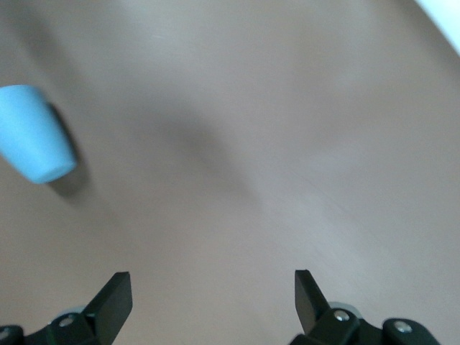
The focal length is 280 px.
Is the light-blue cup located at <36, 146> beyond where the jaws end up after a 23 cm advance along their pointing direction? no
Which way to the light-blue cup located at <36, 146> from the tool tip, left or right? left
